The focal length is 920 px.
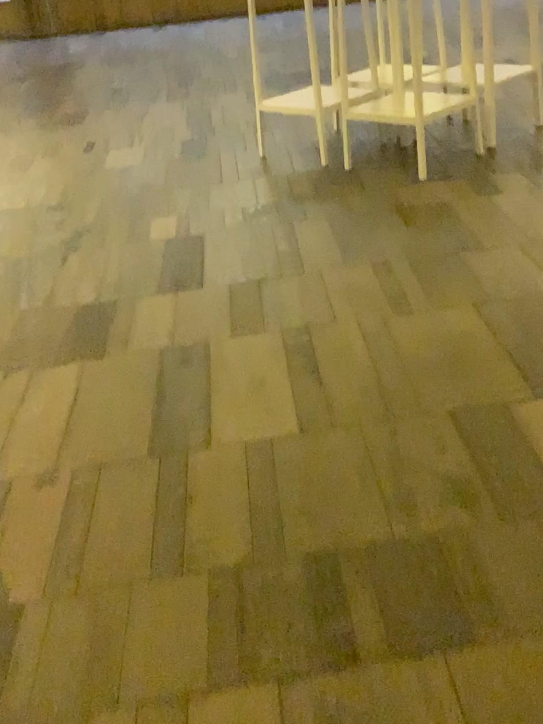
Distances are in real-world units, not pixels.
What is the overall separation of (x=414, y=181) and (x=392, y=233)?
2.08 ft

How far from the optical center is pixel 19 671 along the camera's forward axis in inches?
66.5

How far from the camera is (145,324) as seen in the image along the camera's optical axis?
2.98 meters

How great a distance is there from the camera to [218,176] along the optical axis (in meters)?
4.37

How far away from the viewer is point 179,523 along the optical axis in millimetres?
2012

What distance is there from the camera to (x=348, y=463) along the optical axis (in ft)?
6.99

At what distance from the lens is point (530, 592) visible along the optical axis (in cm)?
169

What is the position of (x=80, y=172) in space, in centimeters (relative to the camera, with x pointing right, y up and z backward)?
(-99, 98, -476)

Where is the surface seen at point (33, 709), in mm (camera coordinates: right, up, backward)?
(-394, -573, -1607)

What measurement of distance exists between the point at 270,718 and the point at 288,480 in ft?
2.15

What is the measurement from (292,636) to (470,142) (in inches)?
126

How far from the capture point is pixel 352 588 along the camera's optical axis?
1766 mm

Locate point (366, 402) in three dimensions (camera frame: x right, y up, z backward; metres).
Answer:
(0.24, -0.10, -2.36)

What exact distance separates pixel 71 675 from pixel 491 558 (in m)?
0.79

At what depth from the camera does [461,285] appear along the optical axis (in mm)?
2936

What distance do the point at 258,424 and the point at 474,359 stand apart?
2.07 ft

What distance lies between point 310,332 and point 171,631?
1224 mm

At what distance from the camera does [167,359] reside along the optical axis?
2727 mm
